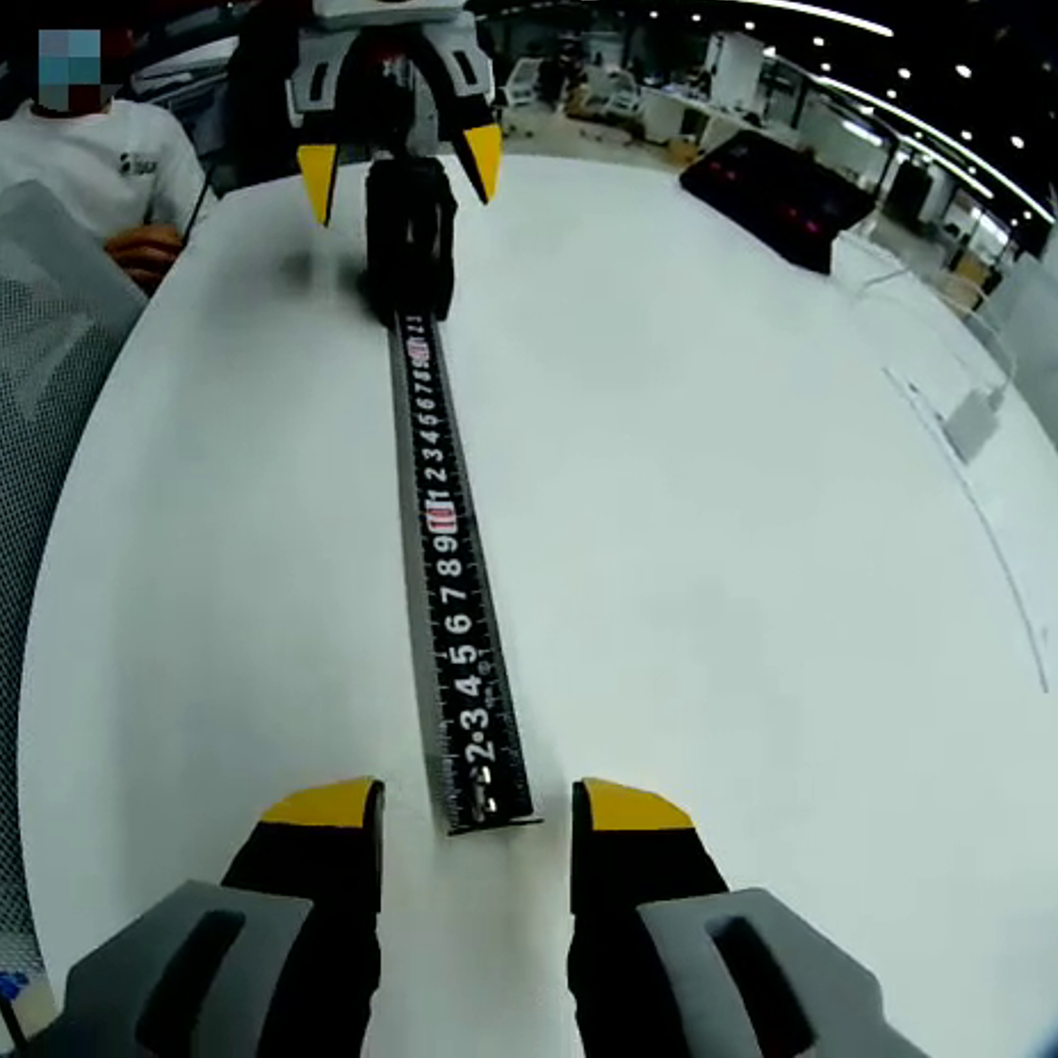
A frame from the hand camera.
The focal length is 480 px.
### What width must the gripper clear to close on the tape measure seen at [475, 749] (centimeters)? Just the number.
2.7

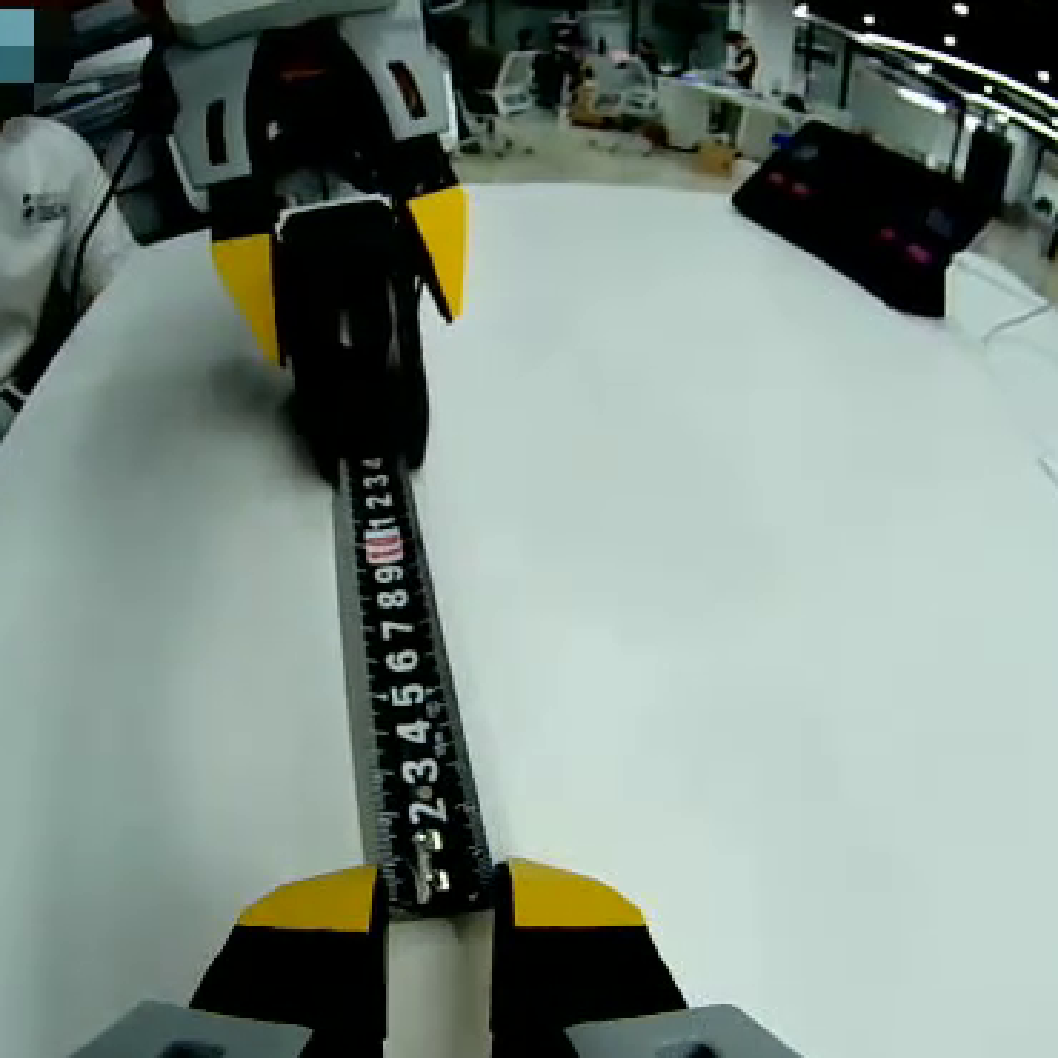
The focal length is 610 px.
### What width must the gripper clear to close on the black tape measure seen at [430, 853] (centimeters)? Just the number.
2.5

